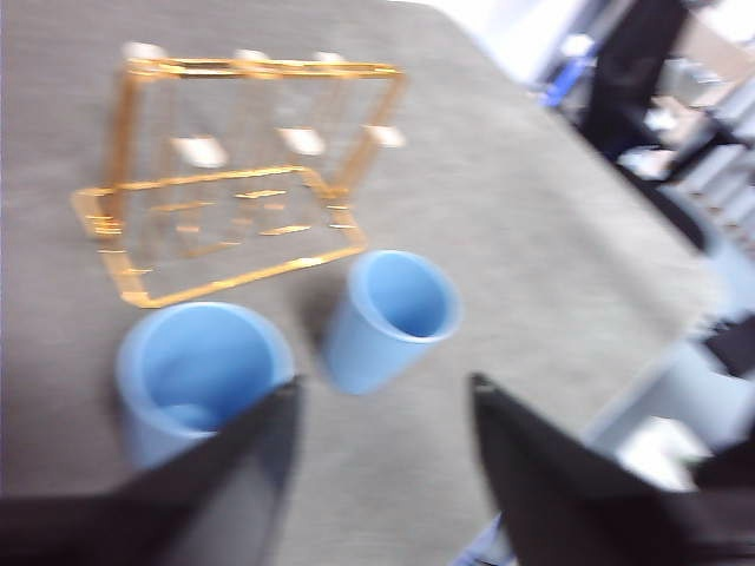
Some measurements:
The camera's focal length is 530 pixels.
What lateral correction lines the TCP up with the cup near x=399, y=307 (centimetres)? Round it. Right by 1 cm.
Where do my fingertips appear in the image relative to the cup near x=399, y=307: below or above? Below.
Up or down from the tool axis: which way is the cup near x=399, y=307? Down.
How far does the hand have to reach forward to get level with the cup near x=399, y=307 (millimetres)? About 295 mm.
